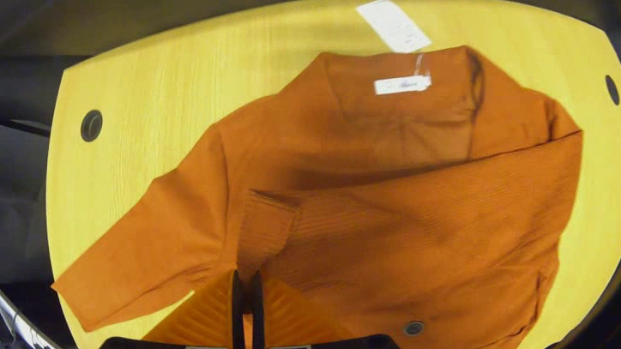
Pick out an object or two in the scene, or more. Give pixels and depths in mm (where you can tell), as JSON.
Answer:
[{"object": "lifted sleeve", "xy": [245, 324]}, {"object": "loose white tag", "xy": [394, 26], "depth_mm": 269}]

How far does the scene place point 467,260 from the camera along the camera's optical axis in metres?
0.227

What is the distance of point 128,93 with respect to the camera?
30.4 centimetres

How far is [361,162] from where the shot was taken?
0.253 metres

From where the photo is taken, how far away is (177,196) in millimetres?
263

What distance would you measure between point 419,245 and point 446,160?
0.091 m

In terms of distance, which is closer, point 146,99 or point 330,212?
point 330,212

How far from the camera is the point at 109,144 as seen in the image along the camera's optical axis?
30.2cm

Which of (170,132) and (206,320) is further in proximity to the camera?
(170,132)

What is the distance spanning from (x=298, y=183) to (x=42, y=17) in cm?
34.5

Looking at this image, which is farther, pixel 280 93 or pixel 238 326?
pixel 280 93

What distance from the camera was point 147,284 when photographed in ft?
0.893

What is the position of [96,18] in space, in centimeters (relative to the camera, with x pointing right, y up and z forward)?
(-23.4, 20.3, 19.3)

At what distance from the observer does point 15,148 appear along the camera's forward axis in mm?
351

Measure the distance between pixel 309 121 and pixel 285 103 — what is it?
3.1 cm

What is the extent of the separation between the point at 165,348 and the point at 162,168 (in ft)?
0.896

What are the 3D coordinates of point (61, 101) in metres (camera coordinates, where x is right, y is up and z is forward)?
(-0.438, 0.142, 0.324)

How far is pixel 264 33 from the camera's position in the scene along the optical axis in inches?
11.28
